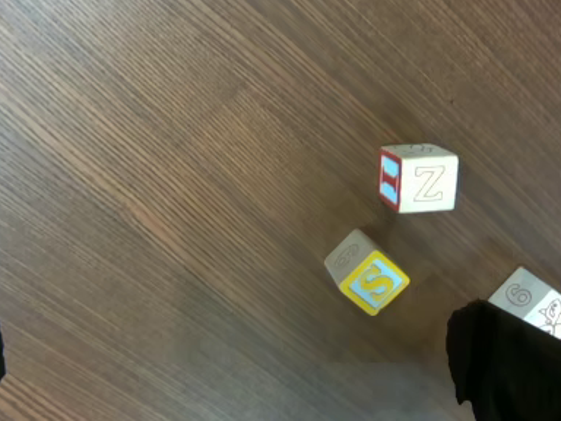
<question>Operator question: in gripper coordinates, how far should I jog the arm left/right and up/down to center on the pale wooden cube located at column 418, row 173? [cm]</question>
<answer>The gripper should go 9.5 cm to the right and 4.1 cm down.</answer>
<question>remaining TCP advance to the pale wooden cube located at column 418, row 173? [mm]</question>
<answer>143 mm more.</answer>
